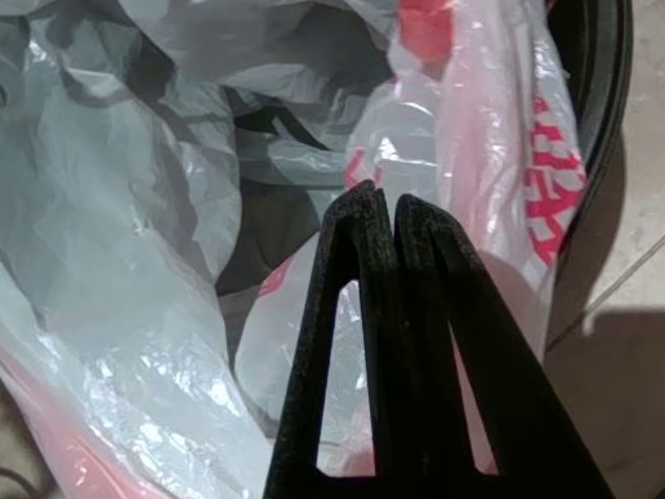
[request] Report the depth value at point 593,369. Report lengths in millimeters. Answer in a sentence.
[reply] From the viewpoint of this photo, point 593,369 is 485 mm away.
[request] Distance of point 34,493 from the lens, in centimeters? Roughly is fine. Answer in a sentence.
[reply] Seen from the camera, point 34,493 lies at a depth of 59 cm.
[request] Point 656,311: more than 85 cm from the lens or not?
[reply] no
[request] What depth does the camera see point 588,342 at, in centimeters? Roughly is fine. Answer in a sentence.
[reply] Along the camera's viewing axis, point 588,342 is 49 cm out.
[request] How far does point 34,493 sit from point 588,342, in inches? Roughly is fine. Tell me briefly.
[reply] Straight-line distance, point 588,342 to point 34,493: 16 in.
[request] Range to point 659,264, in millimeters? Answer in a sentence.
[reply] In camera coordinates, point 659,264 has a depth of 483 mm.
